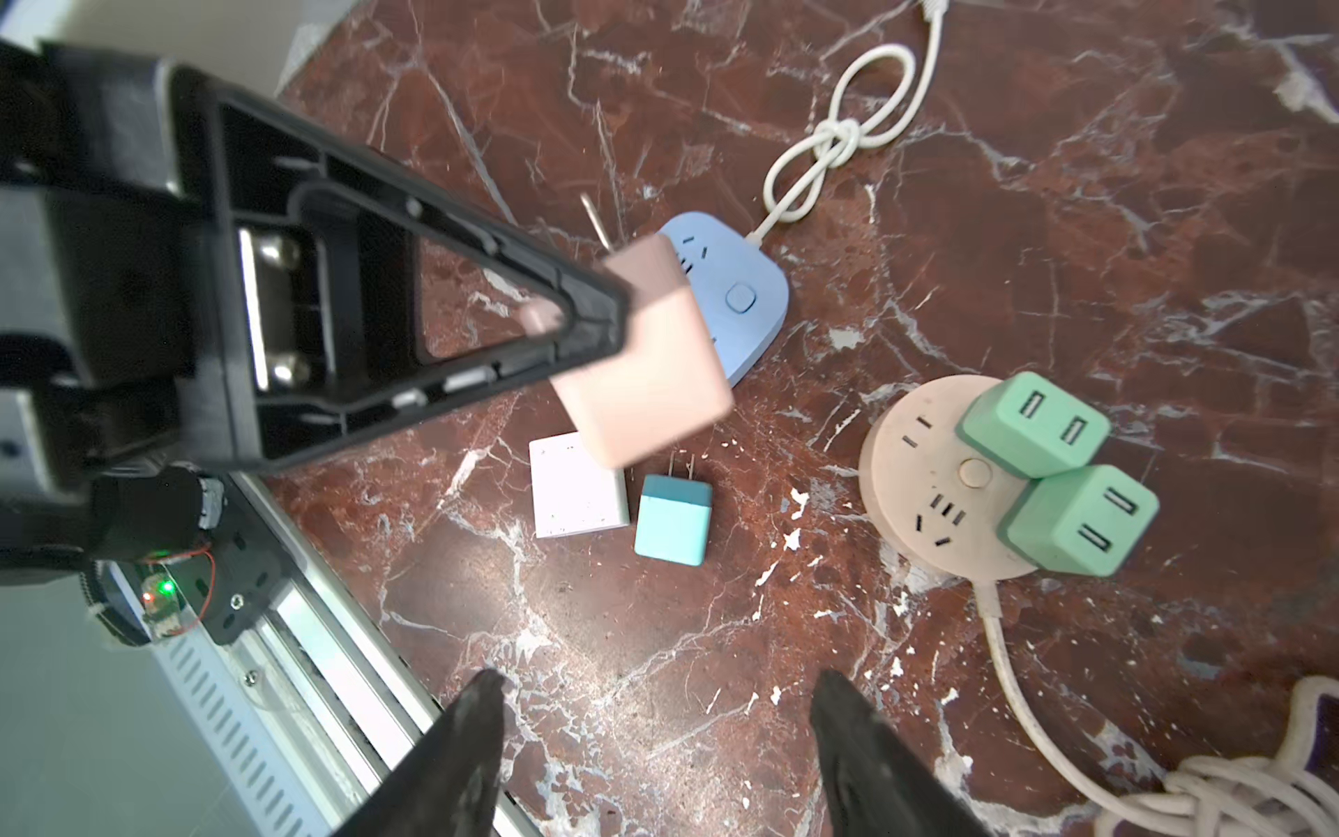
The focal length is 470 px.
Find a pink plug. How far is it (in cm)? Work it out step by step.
Pixel: (646, 363)
Opposite edges: (555, 392), (703, 318)
Span in the image = sqrt((703 - 555)^2 + (392 - 318)^2) = 165 px
Actual span: about 4.0 cm
Distance from the camera = focal length * actual span / span in the image = 470 * 4.0 / 165 = 11.4 cm
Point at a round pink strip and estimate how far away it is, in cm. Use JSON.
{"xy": [935, 478], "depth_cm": 24.9}
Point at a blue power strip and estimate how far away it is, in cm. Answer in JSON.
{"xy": [731, 290], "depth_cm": 28.9}
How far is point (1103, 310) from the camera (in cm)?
27.7
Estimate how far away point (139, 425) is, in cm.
8.5
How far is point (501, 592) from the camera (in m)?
0.312
